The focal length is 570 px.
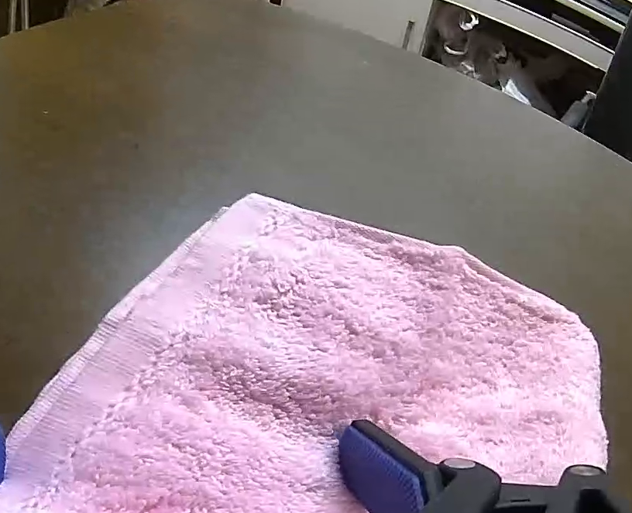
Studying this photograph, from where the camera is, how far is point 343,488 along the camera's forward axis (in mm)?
131

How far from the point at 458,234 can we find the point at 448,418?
149mm

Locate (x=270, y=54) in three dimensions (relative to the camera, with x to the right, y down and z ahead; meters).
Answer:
(-0.031, -0.162, 0.445)

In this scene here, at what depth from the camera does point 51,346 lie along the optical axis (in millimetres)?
176

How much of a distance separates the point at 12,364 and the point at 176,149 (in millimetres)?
159

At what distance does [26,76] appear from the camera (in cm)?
33.3

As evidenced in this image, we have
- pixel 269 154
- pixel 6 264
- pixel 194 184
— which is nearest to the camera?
pixel 6 264

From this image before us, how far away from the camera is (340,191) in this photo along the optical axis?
0.298 m

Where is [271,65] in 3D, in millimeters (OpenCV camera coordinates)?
(-29, -146, 426)

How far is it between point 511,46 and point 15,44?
141.4 centimetres

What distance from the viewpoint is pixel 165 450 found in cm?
12.9

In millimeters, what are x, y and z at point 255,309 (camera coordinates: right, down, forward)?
(-18, 15, 170)

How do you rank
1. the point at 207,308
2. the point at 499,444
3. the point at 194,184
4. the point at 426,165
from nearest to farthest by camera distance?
the point at 499,444 < the point at 207,308 < the point at 194,184 < the point at 426,165

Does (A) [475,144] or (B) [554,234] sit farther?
(A) [475,144]

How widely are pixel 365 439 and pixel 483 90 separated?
0.465 m

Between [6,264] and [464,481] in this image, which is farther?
[6,264]

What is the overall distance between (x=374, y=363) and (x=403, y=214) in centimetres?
13.9

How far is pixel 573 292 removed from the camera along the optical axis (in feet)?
0.944

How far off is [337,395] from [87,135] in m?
0.210

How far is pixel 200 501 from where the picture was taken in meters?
0.121

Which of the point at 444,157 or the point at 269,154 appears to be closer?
the point at 269,154

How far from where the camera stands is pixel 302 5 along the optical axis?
1521 millimetres

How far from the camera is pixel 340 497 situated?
0.130 meters
